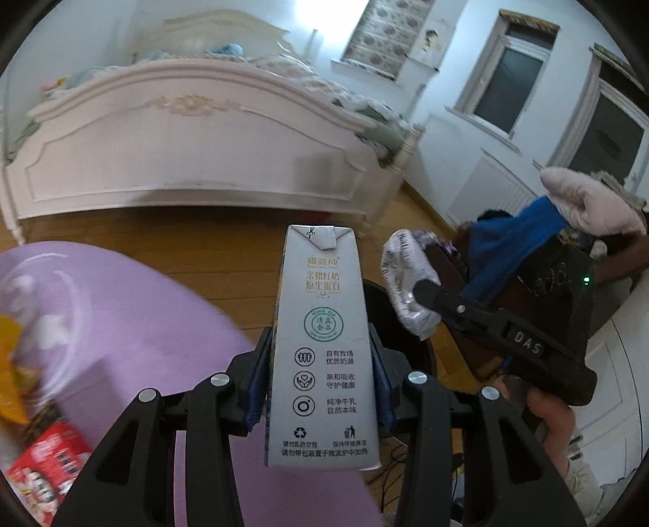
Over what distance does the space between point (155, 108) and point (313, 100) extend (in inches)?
21.62

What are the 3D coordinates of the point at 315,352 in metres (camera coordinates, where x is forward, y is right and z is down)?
(0.095, -0.001, 0.032)

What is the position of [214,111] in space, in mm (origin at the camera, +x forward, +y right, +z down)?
(655, -347, -533)

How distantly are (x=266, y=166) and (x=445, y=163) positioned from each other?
1.678 meters

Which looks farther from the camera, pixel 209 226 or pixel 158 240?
pixel 209 226

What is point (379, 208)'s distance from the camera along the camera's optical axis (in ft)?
4.134

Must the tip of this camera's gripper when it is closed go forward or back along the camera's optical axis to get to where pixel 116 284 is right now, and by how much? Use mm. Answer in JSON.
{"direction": "forward", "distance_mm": 31}

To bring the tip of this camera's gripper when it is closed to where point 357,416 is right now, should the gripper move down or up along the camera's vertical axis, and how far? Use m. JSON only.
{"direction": "down", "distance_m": 0.019}

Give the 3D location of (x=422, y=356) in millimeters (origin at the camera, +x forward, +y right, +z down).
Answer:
(406, 187, 155)

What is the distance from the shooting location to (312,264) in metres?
0.123

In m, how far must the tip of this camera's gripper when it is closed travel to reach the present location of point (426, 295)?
0.105

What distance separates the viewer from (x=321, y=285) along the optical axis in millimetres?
116

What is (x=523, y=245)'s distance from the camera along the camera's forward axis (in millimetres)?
712

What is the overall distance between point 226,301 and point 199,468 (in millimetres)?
856

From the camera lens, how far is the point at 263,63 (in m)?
1.284

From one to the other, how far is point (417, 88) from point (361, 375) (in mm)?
2823

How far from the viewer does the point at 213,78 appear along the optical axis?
0.557 meters

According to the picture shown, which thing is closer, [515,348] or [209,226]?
[515,348]

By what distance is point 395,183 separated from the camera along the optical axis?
1160 mm

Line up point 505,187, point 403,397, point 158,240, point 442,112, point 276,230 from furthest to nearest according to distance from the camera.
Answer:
point 442,112 > point 505,187 > point 276,230 > point 158,240 > point 403,397

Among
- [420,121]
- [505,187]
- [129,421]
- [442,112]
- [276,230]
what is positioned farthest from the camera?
[420,121]

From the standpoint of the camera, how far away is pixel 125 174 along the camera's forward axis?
2.212 feet

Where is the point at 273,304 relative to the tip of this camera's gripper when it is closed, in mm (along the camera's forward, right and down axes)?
(776, -164, 88)

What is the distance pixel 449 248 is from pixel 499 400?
126.7cm

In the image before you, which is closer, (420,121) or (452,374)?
(452,374)

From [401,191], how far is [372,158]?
1402 millimetres

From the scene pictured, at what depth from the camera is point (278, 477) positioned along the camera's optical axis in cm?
11.8
